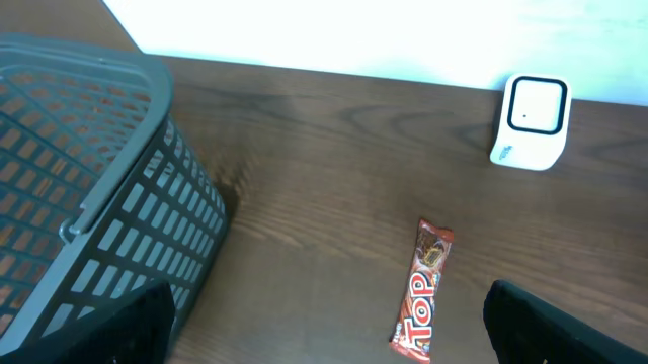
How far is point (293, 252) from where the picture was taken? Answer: 49.7 cm.
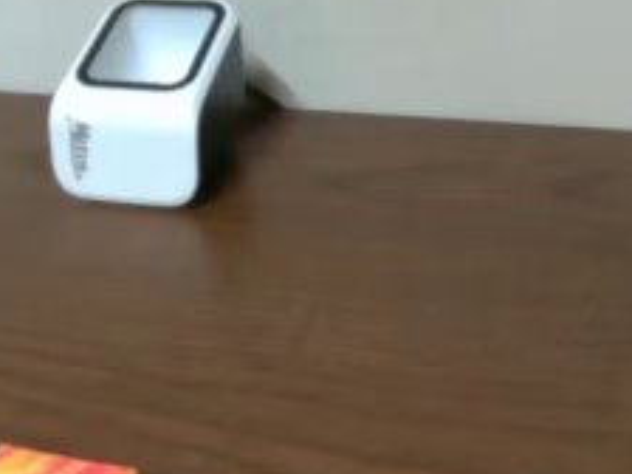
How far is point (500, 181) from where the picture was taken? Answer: 53.5 cm.
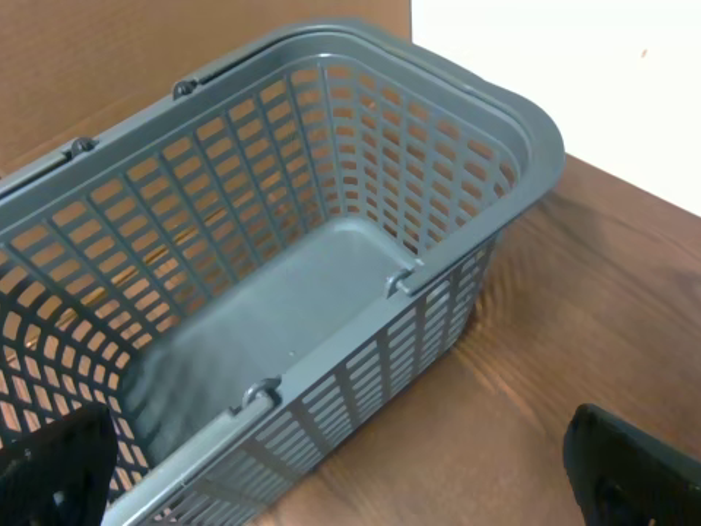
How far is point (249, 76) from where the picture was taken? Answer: 42.5 cm.
